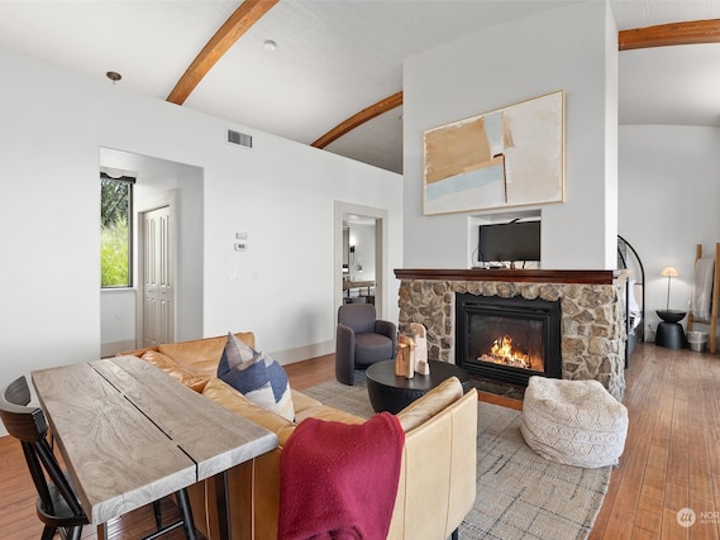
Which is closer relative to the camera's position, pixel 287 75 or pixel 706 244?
pixel 287 75

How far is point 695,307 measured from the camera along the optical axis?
18.9 ft

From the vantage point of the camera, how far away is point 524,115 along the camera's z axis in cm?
356

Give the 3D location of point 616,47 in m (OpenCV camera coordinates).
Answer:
(2.57, -2.23, 3.69)

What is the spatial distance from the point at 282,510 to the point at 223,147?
4097 millimetres

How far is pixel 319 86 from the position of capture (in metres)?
4.82

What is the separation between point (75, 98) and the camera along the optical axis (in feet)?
10.9

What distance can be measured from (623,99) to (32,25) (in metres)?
6.76

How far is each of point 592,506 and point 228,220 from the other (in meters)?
4.11

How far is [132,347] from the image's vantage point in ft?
18.6

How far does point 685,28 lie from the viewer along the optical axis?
3475 millimetres

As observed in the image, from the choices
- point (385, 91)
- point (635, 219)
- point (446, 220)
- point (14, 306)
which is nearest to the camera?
point (14, 306)

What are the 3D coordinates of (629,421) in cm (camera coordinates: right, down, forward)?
(227, 128, 312)

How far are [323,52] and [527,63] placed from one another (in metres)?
2.15

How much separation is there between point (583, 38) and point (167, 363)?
13.8ft

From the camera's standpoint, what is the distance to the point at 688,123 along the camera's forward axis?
570 centimetres

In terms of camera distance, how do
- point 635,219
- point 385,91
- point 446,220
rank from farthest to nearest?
point 635,219
point 385,91
point 446,220

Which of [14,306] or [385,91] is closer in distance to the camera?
[14,306]

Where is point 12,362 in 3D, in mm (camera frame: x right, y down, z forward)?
(-2794, 741, 3049)

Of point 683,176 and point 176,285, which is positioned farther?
point 683,176

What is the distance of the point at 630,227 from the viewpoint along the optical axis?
6322 mm

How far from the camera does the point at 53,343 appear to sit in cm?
324

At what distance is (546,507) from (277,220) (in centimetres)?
403
